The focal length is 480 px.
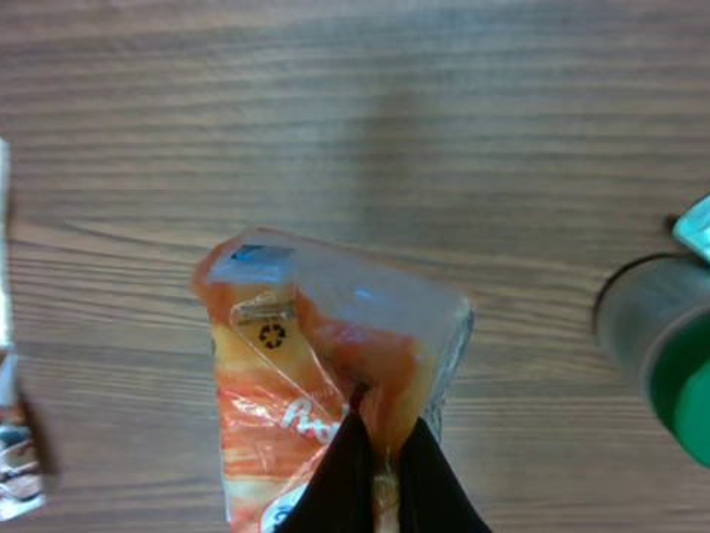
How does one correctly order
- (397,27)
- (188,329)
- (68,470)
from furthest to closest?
(68,470), (188,329), (397,27)

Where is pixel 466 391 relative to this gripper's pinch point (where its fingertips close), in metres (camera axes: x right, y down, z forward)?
(0.057, 0.038, 0.178)

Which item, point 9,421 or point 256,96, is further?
point 9,421

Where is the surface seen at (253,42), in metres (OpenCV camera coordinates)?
(-0.044, -0.099, 0.215)

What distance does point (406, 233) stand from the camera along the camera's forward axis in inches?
9.50

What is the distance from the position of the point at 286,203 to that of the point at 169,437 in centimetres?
16.7

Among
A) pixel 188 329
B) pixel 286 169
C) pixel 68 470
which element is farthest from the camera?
pixel 68 470

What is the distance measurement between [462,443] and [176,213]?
20.7cm

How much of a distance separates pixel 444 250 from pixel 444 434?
4.60 inches

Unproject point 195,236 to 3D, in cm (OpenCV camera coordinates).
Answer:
(-8.0, -1.5, 25.1)

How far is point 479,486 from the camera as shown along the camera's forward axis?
0.297 metres

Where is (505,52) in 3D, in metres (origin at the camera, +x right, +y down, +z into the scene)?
(0.067, -0.095, 0.207)

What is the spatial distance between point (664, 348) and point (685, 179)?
89mm

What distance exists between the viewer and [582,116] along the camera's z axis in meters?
0.214

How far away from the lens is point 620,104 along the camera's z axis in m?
0.211

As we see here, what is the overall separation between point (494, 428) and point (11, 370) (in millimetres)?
281

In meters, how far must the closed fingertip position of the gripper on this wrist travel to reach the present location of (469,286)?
0.165

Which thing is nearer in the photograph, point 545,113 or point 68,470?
point 545,113

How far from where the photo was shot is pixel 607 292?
0.241m

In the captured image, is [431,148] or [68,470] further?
[68,470]

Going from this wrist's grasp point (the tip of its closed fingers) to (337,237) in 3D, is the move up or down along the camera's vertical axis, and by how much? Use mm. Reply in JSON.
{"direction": "up", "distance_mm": 49}

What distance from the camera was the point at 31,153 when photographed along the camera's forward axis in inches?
9.53

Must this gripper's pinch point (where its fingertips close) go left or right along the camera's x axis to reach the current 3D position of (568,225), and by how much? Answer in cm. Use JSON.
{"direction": "right", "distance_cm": 10.0}

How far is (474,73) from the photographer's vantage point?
0.212 metres

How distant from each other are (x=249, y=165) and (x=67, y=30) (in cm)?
9.6

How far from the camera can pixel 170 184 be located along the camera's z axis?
0.242 meters

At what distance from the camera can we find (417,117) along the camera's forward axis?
221 millimetres
